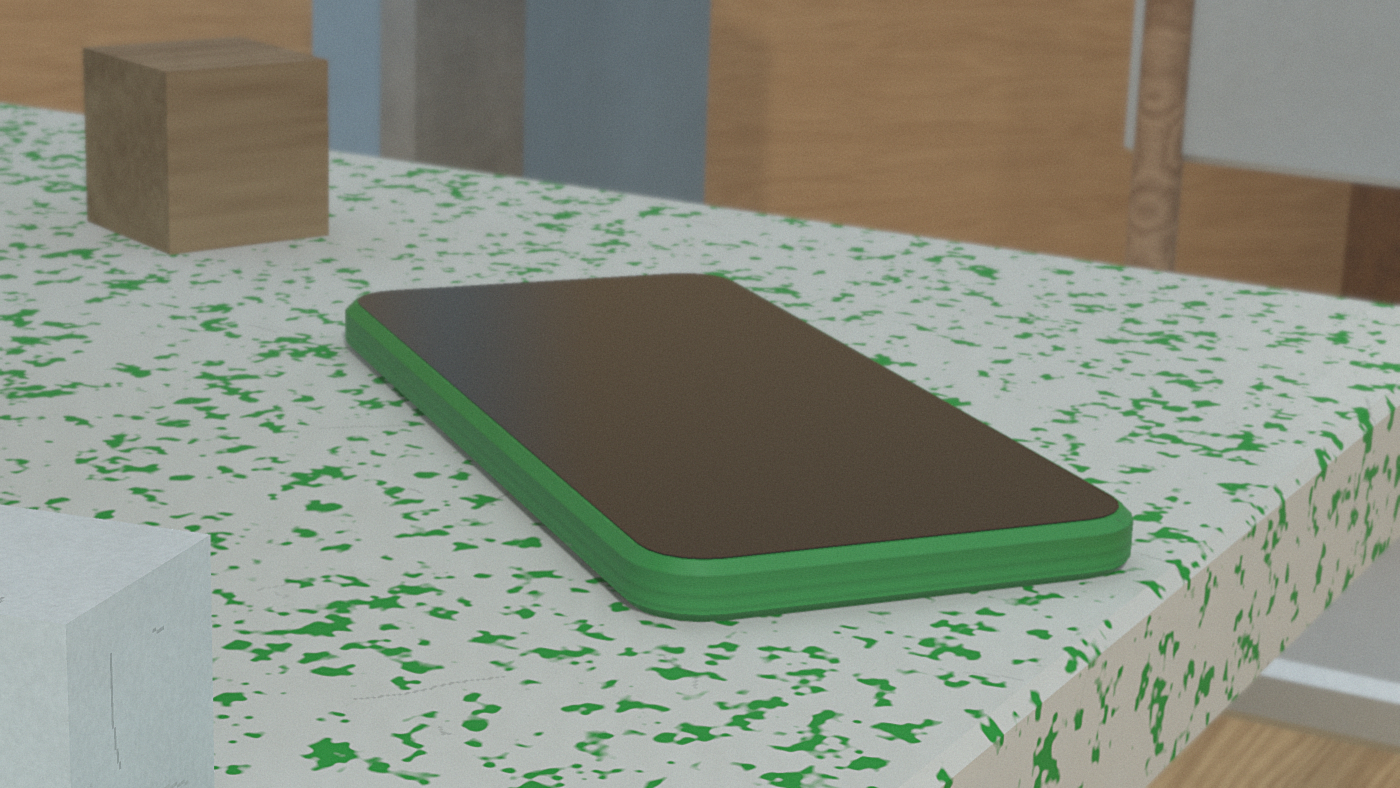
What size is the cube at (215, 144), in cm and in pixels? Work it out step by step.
True span ≈ 4.9 cm
Edges: (85, 148), (328, 141)
Span in pixels = √((328 − 85)² + (148 − 141)²) = 243 px
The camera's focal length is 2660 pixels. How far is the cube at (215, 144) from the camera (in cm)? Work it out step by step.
Distance = focal length × true span / span in pixels = 2660 × 4.9 / 243 = 53.6 cm
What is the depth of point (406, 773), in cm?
28.2
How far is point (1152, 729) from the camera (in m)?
0.353
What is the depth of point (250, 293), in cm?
48.5
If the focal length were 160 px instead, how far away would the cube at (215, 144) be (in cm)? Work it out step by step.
Distance = focal length × true span / span in pixels = 160 × 4.9 / 243 = 3.2 cm
